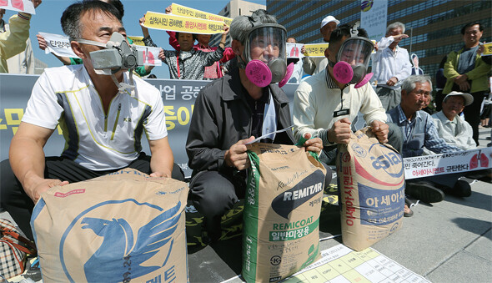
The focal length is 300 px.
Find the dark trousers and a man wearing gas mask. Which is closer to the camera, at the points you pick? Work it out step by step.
Dark trousers: pixel (221, 195), depth ≈ 116.3 cm
Man wearing gas mask: pixel (239, 117), depth ≈ 130.4 cm
Compare the depths: 116.3 < 130.4
Answer: dark trousers
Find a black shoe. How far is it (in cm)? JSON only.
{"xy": [424, 192], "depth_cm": 175.1}
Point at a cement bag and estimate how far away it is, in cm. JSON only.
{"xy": [369, 189], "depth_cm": 125.1}
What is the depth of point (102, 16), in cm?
110.1
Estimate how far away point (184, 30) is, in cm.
247.7
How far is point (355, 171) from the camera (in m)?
1.256
